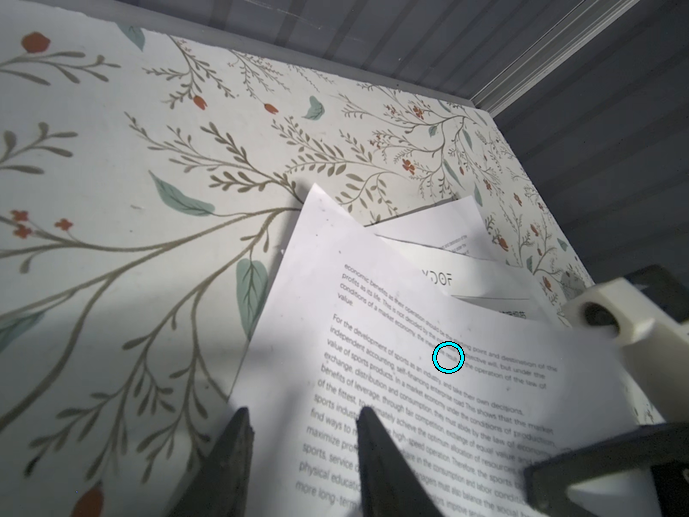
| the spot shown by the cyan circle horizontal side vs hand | right |
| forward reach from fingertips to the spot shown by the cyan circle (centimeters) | 6.3 |
